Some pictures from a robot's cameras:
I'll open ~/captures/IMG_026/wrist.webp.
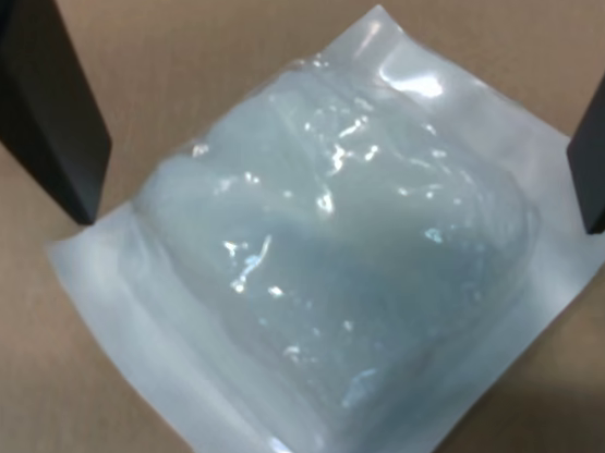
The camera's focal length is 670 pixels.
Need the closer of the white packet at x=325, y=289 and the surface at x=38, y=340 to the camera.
The white packet at x=325, y=289.
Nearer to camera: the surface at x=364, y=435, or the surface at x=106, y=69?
The surface at x=364, y=435.
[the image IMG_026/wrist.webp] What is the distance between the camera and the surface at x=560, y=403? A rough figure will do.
About 5 inches.
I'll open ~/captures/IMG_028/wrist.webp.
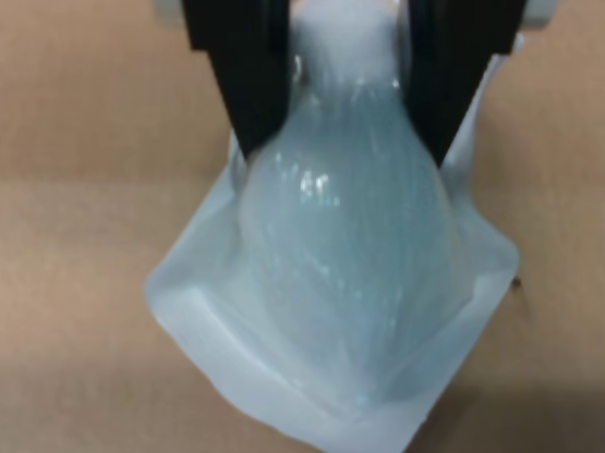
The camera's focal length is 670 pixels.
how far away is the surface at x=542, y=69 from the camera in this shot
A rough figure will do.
About 6 inches.
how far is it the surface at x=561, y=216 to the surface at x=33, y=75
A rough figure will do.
About 4 inches.
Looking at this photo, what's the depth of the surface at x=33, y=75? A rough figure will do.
About 6 inches.
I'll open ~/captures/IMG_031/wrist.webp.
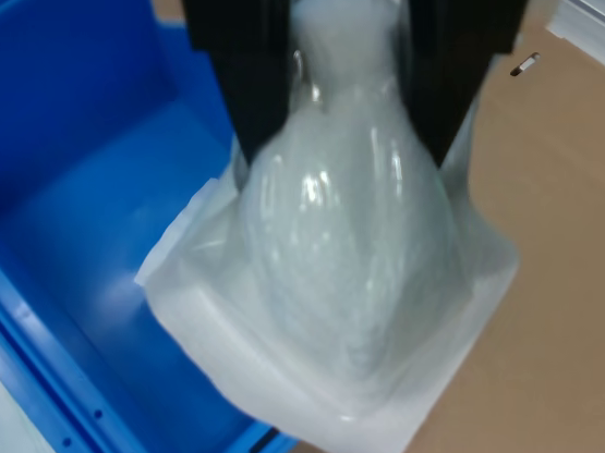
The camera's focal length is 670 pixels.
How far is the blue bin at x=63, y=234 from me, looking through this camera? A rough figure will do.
About 15 inches.
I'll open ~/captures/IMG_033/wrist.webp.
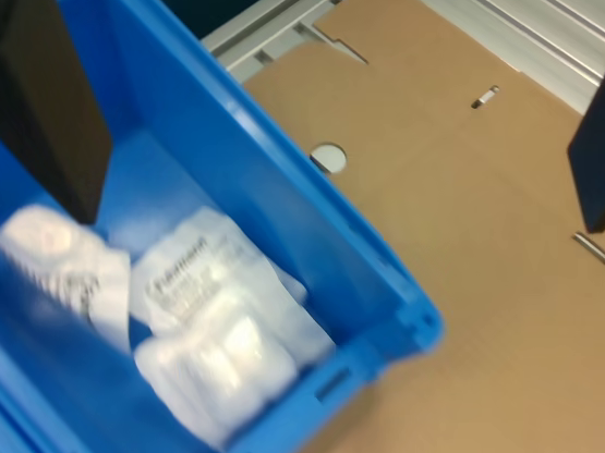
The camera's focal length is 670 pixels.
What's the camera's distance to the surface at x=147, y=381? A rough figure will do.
About 14 inches.
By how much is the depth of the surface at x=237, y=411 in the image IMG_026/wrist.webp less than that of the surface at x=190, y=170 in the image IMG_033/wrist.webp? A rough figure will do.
12 inches.
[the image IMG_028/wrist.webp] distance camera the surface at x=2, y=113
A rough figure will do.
About 6 inches.
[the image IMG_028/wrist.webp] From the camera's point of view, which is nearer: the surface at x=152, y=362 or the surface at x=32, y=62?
The surface at x=152, y=362.
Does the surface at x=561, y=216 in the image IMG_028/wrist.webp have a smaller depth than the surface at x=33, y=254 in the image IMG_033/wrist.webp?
Yes.
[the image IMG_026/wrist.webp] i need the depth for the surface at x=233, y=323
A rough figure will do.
About 4 inches.
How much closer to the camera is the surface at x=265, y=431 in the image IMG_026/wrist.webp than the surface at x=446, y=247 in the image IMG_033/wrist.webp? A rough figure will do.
12 inches.
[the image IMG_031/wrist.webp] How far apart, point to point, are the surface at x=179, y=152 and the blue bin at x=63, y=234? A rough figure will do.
About 3 inches.
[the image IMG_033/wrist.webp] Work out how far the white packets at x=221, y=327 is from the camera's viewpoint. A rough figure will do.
About 13 inches.
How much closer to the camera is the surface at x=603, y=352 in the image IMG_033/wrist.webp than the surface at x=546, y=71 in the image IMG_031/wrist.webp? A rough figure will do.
3 inches.
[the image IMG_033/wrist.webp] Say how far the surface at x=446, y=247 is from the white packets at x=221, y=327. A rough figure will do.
About 6 inches.
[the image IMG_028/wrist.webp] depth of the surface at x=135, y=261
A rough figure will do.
About 5 inches.
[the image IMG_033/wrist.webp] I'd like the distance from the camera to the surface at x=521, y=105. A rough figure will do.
About 19 inches.
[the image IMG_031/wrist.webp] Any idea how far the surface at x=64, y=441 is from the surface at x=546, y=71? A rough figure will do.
About 15 inches.
